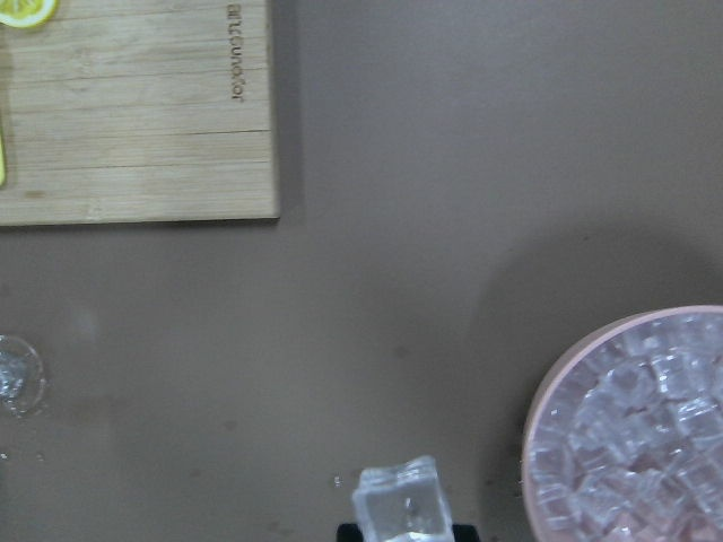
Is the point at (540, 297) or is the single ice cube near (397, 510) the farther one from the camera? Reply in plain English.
The point at (540, 297) is the farther one.
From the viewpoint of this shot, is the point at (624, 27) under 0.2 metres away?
No.
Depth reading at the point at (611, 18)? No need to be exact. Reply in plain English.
The camera is 0.37 metres from the point at (611, 18).
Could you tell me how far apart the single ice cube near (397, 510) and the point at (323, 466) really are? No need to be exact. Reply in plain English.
Looks like 0.29 metres.
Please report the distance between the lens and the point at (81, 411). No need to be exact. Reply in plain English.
Its depth is about 0.44 metres.
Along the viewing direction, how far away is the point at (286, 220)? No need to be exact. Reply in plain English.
Close to 0.40 metres.
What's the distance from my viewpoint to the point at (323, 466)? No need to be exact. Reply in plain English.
The depth is 0.42 metres.
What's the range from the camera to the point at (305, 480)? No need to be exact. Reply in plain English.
About 0.42 metres.
